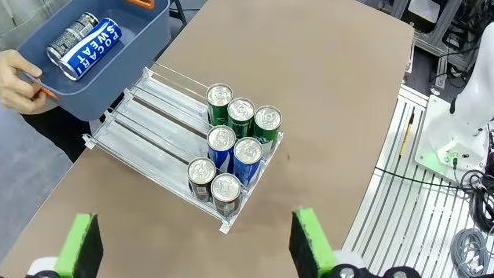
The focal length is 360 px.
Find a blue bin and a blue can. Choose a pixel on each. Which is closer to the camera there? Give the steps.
Blue bin: at (140, 13), depth ≈ 75.2 cm
Blue can: at (76, 63), depth ≈ 65.5 cm
Comparison: 65.5 < 75.2
Answer: blue can
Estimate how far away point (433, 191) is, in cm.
80.6
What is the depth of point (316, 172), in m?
0.735
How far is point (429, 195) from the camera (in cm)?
80.1
